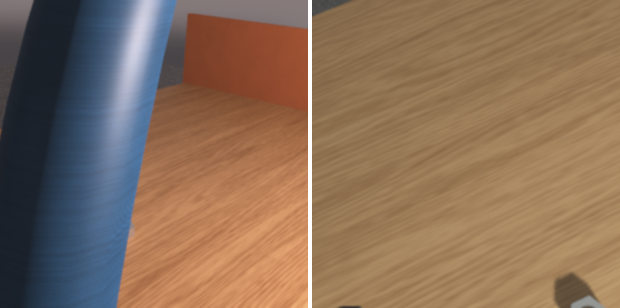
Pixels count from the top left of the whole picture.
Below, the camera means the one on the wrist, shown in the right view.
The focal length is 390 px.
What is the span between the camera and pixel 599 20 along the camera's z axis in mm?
525

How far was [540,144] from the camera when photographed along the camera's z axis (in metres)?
0.468

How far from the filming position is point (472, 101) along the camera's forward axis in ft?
1.675

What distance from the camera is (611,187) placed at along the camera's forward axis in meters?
0.431

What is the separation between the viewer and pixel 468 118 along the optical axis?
0.501m

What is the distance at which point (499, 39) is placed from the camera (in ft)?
1.784
